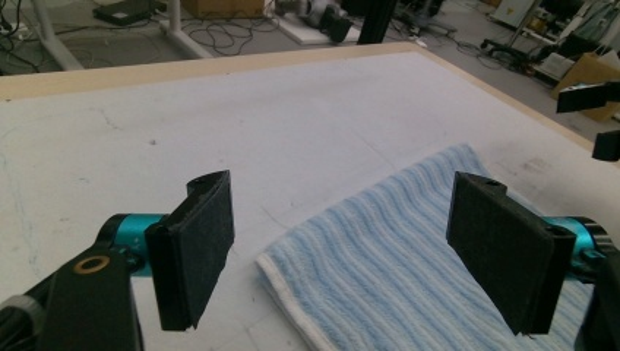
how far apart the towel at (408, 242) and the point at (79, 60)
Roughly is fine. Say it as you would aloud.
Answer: one hundred sixty-seven centimetres
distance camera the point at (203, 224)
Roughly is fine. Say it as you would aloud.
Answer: eight centimetres
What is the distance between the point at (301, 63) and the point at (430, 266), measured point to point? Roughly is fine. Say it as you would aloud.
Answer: thirty-two centimetres
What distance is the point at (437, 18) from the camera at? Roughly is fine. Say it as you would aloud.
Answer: three hundred forty centimetres
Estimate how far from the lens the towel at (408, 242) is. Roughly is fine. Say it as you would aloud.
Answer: twenty-five centimetres
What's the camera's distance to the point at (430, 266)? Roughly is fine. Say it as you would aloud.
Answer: twenty-three centimetres
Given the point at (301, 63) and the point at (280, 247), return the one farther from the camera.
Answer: the point at (301, 63)
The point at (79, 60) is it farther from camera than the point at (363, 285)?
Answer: yep
